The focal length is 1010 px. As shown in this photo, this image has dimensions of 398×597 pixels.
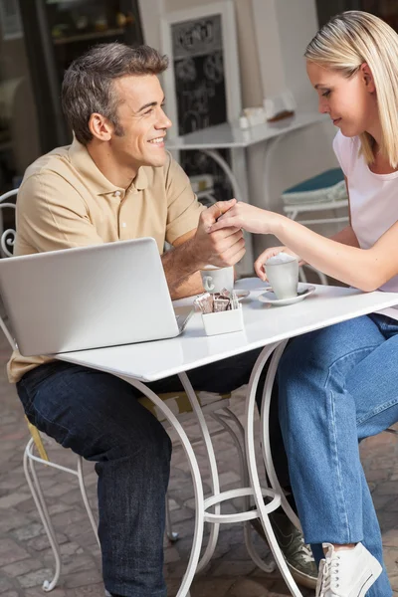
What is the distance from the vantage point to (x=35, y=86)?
7969 millimetres

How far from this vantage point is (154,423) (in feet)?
7.92

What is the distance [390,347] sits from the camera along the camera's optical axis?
2383 mm

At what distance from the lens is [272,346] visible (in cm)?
221

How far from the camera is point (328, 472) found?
222 cm

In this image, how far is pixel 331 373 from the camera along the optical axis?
7.47 feet

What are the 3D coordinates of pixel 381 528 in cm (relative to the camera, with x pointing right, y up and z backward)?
(53, -67, -293)

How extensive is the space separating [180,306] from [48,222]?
0.40 m

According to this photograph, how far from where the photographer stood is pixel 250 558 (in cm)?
288

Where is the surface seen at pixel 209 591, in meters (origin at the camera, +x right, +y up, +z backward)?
(0.03, -0.79, -2.73)

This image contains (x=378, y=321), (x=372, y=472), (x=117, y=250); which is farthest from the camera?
(x=372, y=472)

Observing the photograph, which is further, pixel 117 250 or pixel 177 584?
pixel 177 584

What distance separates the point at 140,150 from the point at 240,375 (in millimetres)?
651

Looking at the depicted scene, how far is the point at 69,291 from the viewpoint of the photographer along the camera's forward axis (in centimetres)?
218

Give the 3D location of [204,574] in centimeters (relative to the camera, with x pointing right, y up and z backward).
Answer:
(2, -77, -283)

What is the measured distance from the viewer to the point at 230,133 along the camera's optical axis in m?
5.42

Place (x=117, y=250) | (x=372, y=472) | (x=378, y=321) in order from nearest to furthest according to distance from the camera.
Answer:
(x=117, y=250) < (x=378, y=321) < (x=372, y=472)

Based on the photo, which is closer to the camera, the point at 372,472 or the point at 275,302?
the point at 275,302

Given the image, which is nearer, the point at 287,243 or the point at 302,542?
the point at 287,243

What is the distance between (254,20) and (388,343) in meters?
3.82

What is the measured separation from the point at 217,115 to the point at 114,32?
7.27 ft

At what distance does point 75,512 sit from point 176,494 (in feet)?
1.14

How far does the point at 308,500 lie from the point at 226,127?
3.69 m
